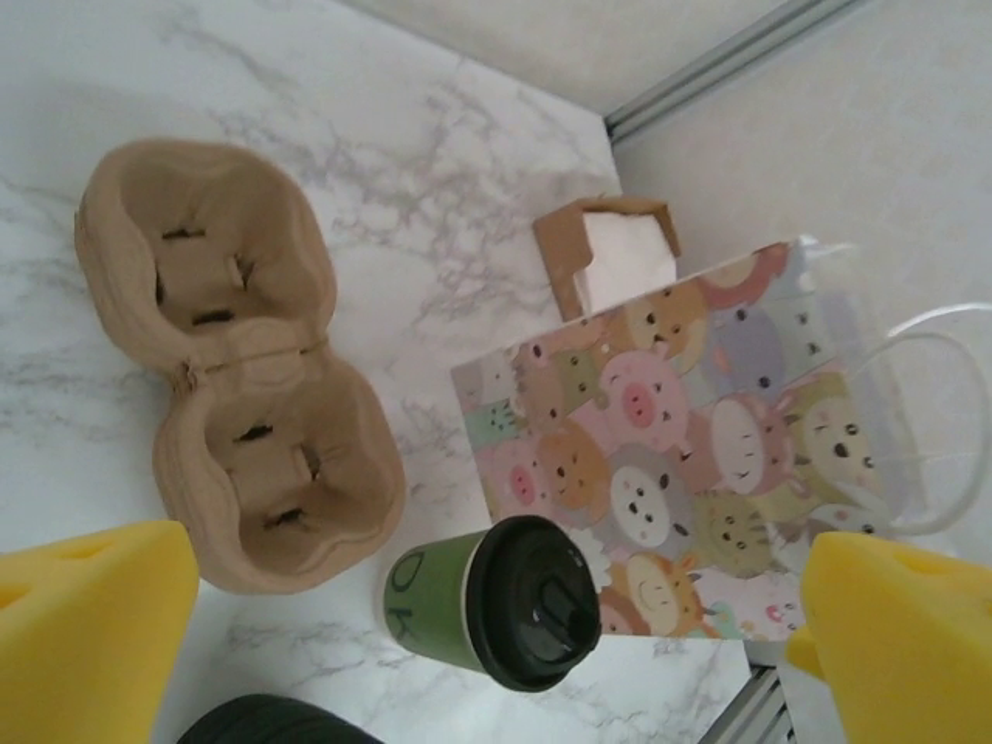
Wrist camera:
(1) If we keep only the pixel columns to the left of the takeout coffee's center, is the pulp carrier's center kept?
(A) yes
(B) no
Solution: A
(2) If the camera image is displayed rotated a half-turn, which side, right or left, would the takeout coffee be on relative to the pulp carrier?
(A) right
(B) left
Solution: B
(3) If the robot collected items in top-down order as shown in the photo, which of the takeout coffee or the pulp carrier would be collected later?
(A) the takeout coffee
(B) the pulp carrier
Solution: A
